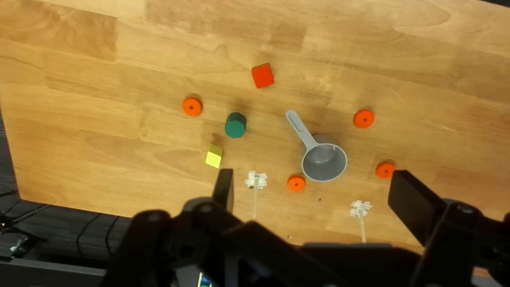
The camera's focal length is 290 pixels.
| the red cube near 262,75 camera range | 50.4 centimeters |
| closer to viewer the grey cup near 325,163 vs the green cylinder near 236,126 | The green cylinder |
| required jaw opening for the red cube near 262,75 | 3.5 centimeters |
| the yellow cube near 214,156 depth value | 57.6 centimeters |
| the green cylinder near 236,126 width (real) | 3.8 centimeters |
